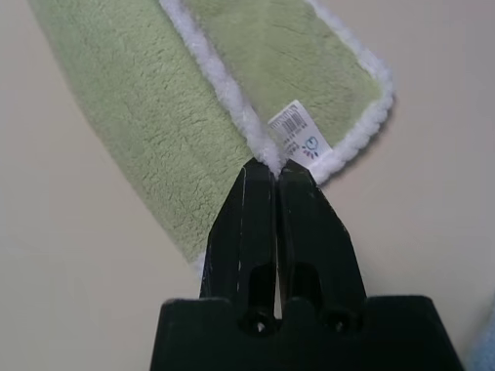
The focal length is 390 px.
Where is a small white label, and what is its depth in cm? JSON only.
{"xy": [299, 129], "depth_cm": 16.6}
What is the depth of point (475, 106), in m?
0.216
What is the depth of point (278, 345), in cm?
6.2
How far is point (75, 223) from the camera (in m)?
0.170
